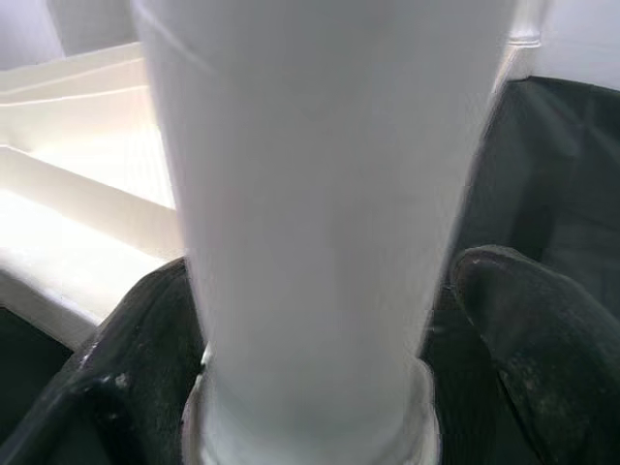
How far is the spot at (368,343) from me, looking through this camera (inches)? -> 2.8
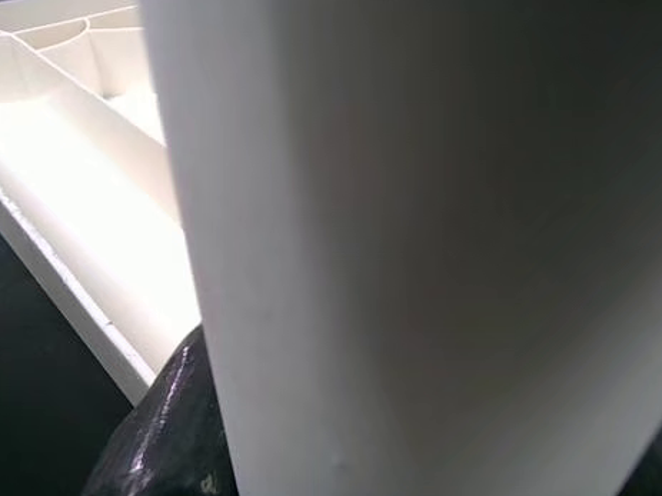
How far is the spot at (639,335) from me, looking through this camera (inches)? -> 2.1
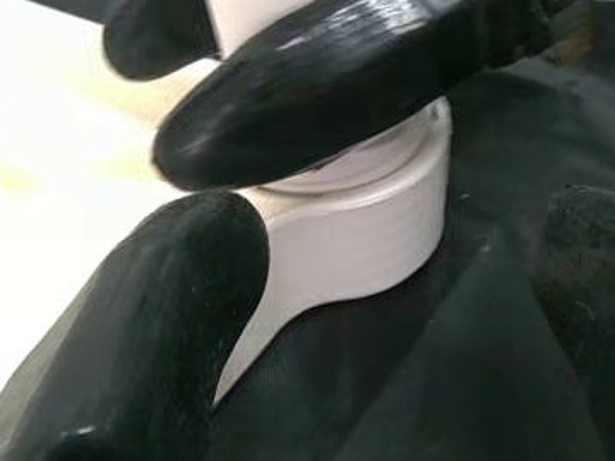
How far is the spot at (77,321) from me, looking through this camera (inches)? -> 2.8
